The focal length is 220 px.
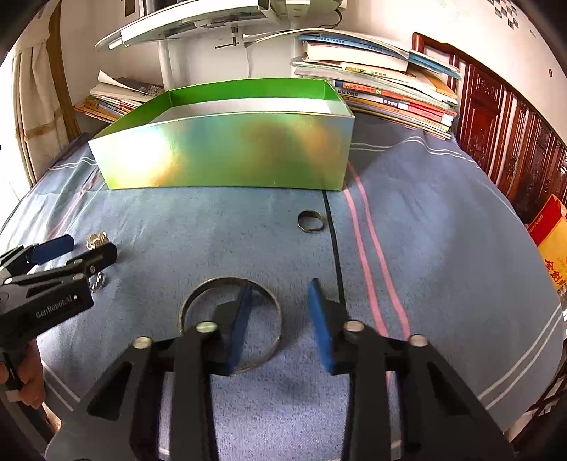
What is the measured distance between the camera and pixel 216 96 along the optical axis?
298 millimetres

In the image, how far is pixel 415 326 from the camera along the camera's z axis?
106 mm

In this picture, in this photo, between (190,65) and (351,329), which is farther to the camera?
(190,65)

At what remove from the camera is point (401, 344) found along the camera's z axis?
0.066 metres

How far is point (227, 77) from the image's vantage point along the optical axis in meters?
0.483

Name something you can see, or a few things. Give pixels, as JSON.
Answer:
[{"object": "large thin metal bangle", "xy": [198, 294]}, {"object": "small dark metal ring", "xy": [310, 221]}]

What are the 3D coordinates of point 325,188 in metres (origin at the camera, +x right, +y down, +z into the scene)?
(0.040, -0.037, 0.189)

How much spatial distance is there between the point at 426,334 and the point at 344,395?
0.208 feet

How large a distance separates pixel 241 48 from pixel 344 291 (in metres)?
0.605

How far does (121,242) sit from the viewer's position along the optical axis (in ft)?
0.506

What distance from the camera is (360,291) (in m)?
0.126

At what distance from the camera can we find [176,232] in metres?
0.162

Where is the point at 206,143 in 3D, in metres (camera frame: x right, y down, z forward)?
(-0.061, -0.071, 0.163)

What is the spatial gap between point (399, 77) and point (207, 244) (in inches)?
14.67

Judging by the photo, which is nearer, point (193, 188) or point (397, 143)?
point (193, 188)

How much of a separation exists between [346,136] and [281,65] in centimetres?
47.4

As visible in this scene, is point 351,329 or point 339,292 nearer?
point 351,329

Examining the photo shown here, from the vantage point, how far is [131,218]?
17.4 centimetres
